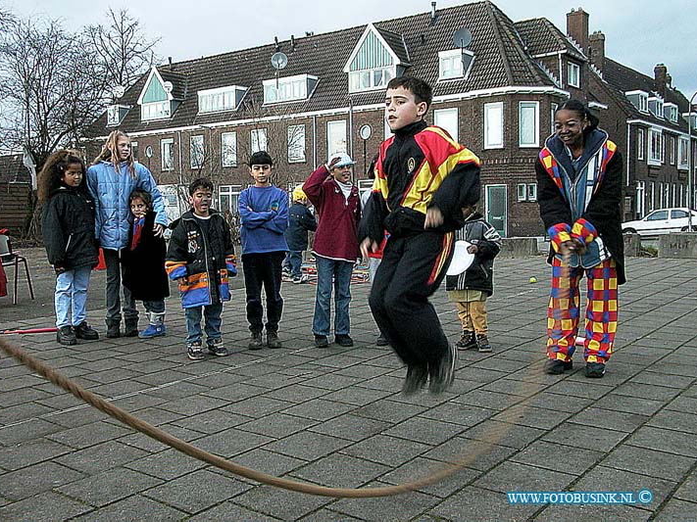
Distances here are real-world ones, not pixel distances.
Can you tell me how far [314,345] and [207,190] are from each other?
185cm

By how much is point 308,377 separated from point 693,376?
3.02m

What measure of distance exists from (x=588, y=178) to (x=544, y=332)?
2.63m

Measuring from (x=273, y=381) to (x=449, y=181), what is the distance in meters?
2.40

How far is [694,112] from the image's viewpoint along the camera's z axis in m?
59.2

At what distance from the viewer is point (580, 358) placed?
6547mm

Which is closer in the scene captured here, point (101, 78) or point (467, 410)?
point (467, 410)

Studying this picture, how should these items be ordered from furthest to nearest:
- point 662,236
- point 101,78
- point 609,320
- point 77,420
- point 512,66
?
point 512,66
point 101,78
point 662,236
point 609,320
point 77,420

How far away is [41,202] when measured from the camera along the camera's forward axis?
7.76 metres

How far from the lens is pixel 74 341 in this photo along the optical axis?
24.8 ft

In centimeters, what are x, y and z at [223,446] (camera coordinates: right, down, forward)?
(-72, 107, 428)

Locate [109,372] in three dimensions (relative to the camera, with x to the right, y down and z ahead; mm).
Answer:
(-2026, 947, 6281)

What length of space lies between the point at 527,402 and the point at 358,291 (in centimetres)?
679

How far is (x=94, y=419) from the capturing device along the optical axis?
16.1 feet

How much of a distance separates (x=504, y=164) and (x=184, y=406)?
32.1m

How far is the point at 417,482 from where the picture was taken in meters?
3.37

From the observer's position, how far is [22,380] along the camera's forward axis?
602 cm

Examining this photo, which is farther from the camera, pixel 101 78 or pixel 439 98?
pixel 439 98

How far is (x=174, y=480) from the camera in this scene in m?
3.75

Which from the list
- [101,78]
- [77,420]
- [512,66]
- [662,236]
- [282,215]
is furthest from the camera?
[512,66]

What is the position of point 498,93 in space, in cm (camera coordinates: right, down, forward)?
(702, -785, 3467)

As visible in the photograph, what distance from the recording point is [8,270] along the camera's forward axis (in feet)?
52.3

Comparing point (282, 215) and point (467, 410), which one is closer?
point (467, 410)
